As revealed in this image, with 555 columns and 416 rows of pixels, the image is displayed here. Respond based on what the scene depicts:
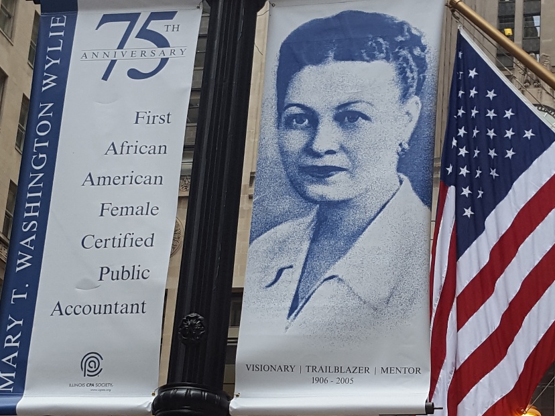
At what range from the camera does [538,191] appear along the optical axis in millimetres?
11841

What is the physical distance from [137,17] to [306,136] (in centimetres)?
203

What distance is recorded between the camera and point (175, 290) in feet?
166

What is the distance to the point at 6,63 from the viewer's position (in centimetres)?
4492

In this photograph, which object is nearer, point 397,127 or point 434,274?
point 397,127

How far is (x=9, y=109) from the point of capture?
1779 inches

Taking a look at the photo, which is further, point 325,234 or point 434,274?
point 434,274

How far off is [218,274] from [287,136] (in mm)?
1598

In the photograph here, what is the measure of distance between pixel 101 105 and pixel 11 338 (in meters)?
2.17

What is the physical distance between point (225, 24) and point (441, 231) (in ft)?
11.1

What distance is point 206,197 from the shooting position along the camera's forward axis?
29.8ft

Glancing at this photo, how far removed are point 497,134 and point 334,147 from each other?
2647mm

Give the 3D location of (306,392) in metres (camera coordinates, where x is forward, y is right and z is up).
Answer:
(8.98, 0.22, -1.39)

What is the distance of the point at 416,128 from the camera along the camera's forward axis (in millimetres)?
9867

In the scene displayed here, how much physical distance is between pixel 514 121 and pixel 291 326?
3.95 m

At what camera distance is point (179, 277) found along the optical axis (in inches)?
356

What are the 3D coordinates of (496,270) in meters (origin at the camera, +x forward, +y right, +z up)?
(11.63, 2.13, -0.61)

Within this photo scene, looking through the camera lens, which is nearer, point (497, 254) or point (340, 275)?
point (340, 275)

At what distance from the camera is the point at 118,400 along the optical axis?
9.15 metres

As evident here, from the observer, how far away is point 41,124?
10.4m

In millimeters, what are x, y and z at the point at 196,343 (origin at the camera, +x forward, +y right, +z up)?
(8599, -580, -972)
